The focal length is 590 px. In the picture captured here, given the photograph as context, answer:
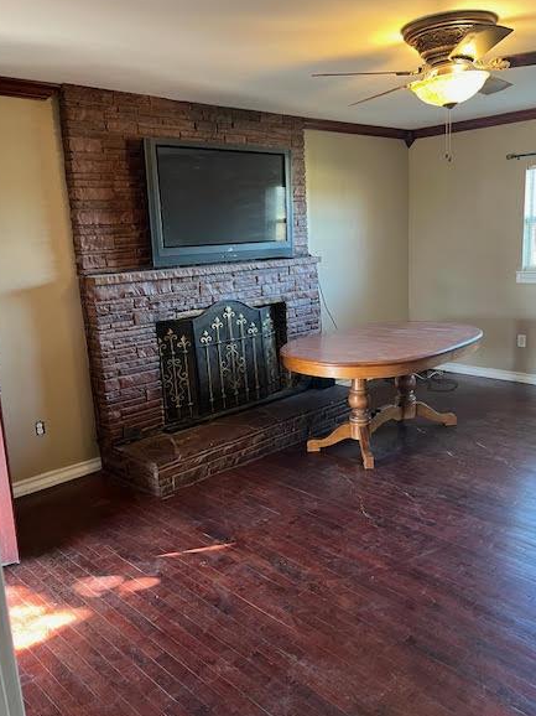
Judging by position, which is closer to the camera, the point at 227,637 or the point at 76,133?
the point at 227,637

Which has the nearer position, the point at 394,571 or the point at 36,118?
the point at 394,571

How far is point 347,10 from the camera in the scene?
7.72 ft

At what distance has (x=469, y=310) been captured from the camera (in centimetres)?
581

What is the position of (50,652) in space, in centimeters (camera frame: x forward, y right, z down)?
(225, -82, 111)

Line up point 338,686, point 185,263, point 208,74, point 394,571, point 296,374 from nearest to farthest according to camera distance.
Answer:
point 338,686 → point 394,571 → point 208,74 → point 185,263 → point 296,374

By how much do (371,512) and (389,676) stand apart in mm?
1181

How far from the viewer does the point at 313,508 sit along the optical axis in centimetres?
324

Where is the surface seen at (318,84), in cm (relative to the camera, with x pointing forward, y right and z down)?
(363, 32, -170)

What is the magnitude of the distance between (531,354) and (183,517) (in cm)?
374

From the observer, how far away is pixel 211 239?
418 cm

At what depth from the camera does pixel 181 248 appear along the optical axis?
4.01 m

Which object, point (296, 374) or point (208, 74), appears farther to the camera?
point (296, 374)

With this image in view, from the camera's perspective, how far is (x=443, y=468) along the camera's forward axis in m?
3.65

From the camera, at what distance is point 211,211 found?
414 centimetres

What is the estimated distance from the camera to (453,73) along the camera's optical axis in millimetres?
2613

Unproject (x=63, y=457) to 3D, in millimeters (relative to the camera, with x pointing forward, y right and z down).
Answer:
(3803, -1306, 636)

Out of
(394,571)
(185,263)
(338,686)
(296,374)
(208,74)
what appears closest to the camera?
(338,686)

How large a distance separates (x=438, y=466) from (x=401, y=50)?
2.39 metres

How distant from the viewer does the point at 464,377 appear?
19.0 ft

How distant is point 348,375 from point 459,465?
967 mm

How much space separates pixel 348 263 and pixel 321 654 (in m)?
3.98

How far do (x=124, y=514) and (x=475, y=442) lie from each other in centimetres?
237
